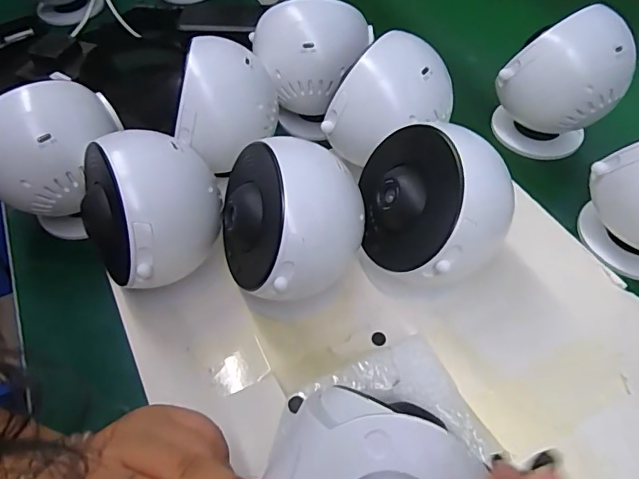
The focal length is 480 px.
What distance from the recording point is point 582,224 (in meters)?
0.41

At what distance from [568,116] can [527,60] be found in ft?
0.19

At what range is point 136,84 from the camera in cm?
51.3

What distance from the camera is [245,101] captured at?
371 mm

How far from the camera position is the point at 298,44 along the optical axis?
1.290ft

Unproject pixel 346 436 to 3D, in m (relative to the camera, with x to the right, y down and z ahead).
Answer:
(0.010, 0.076, 0.185)

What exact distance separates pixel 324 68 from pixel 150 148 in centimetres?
17.0

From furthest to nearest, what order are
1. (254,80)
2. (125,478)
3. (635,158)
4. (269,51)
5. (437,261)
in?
(269,51) > (254,80) > (635,158) > (437,261) > (125,478)

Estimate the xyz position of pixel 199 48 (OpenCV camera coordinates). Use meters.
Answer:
(-0.093, -0.148, 0.369)

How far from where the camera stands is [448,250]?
0.29 metres

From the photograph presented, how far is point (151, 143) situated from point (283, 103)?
0.15 metres

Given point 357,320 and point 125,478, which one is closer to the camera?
point 125,478

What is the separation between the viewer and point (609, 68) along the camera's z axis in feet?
1.23

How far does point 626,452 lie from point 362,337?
0.588 ft

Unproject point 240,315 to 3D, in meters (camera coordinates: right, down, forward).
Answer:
(-0.063, 0.060, 0.379)

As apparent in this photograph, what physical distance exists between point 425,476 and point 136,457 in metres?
0.12

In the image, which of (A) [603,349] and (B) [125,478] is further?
(A) [603,349]

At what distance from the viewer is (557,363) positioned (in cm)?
33.1

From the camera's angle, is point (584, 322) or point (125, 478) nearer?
point (125, 478)

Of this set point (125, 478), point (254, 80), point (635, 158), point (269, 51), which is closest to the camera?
point (125, 478)

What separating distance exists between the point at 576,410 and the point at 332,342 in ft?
0.55

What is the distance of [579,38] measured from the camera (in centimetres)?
37.9

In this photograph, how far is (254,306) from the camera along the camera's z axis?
35.8cm
